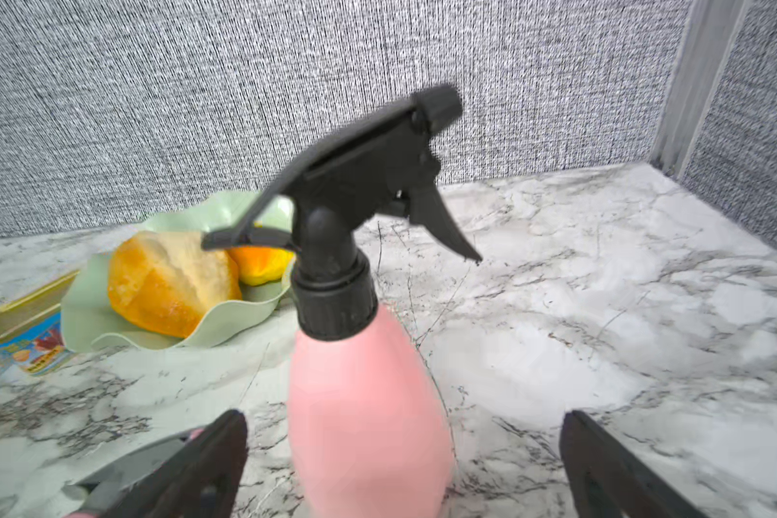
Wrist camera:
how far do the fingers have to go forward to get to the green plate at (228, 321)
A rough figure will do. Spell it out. fifteen centimetres
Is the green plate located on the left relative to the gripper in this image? yes
